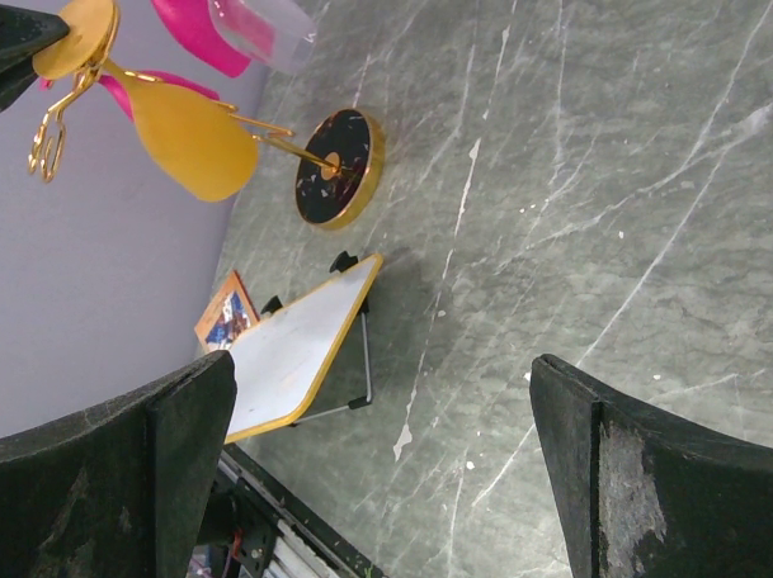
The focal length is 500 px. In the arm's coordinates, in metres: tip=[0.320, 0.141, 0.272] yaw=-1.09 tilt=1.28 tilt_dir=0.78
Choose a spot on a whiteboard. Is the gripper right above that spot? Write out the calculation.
Whiteboard: pixel (283, 355)
Going straight down, the gripper lands at: (670, 403)
Offset right in the image ≈ -0.322 m
Offset up in the image ≈ 0.056 m
Image right, in the arm's axes = (cos(yaw), sin(yaw)) = (cos(-1.09), sin(-1.09)) = (0.462, -0.887)
Image up, in the arm's axes = (-sin(yaw), cos(yaw)) = (0.887, 0.462)
Move = offset right · image right + offset up · image up = -0.322 · (0.462, -0.887) + 0.056 · (0.887, 0.462) = (-0.099, 0.311) m
Target = tip + move = (0.320, 0.141) + (-0.099, 0.311) = (0.221, 0.452) m
Length of the move = √((-0.099)² + 0.311²) = 0.326 m
Lined up (within 0.02 m)? 0.326 ≥ 0.02, so no
